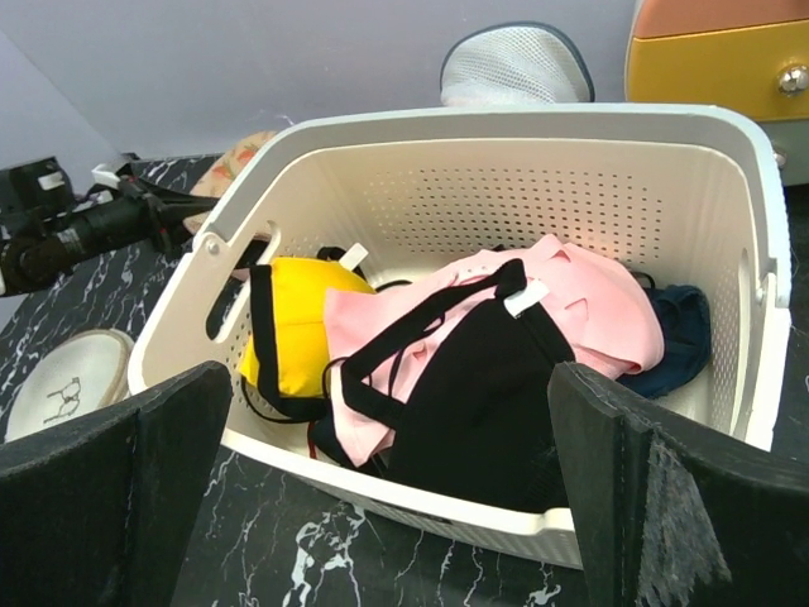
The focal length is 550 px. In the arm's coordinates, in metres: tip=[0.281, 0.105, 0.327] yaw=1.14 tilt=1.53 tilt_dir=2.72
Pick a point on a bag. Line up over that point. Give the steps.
Bag: pixel (474, 454)
Going straight down, the gripper lands at: (497, 524)
Offset right in the image ≈ -0.017 m
Offset up in the image ≈ 0.055 m
Image right, in the arm's axes = (cos(yaw), sin(yaw)) = (cos(1.14), sin(1.14)) = (0.418, 0.909)
Image up, in the arm's axes = (-sin(yaw), cos(yaw)) = (-0.909, 0.418)
Move = offset right × image right + offset up × image up = -0.017 × (0.418, 0.909) + 0.055 × (-0.909, 0.418) = (-0.057, 0.008) m
Goal = tip + move = (0.281, 0.105) + (-0.057, 0.008) = (0.224, 0.113) m
Distance to move = √((-0.057)² + 0.008²) = 0.058 m
Lined up before the move (within 0.02 m)? 0.058 ≥ 0.02, so no
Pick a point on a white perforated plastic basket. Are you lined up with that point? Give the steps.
White perforated plastic basket: pixel (646, 180)
Going straight down, the gripper lands at: (497, 524)
Offset right in the image ≈ 0.128 m
Offset up in the image ≈ 0.223 m
Image right, in the arm's axes = (cos(yaw), sin(yaw)) = (cos(1.14), sin(1.14)) = (0.418, 0.909)
Image up, in the arm's axes = (-sin(yaw), cos(yaw)) = (-0.909, 0.418)
Move = offset right × image right + offset up × image up = 0.128 × (0.418, 0.909) + 0.223 × (-0.909, 0.418) = (-0.149, 0.210) m
Goal = tip + move = (0.281, 0.105) + (-0.149, 0.210) = (0.132, 0.315) m
Distance to move = √((-0.149)² + 0.210²) = 0.257 m
Lined up (within 0.02 m)? 0.257 ≥ 0.02, so no
